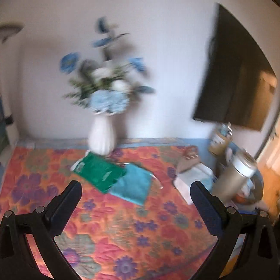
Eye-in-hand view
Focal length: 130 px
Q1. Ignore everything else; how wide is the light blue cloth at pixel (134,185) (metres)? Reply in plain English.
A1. The estimated width of the light blue cloth at pixel (134,185) is 0.092 m.

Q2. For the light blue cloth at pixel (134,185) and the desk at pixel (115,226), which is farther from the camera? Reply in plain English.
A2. In terms of distance to the camera, between the light blue cloth at pixel (134,185) and the desk at pixel (115,226) the larger belongs to the light blue cloth.

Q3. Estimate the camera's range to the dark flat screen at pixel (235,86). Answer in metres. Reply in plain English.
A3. Measured from the camera, the dark flat screen at pixel (235,86) is 0.445 m away.

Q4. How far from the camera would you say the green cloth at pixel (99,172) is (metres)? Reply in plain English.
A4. The z-distance from the camera to the green cloth at pixel (99,172) is 0.352 m.

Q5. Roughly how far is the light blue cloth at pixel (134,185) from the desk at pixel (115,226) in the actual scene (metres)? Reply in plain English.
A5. As the crow flies, the light blue cloth at pixel (134,185) to the desk at pixel (115,226) is 0.130 m.

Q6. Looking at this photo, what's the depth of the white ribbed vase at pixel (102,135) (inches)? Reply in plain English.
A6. The white ribbed vase at pixel (102,135) lies at roughly 14.8 in from the camera.

